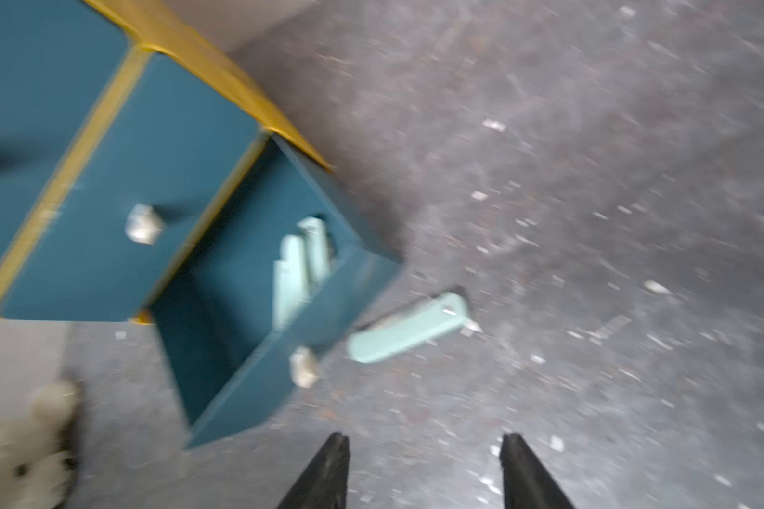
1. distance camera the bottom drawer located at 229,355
30cm
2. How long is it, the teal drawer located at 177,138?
18cm
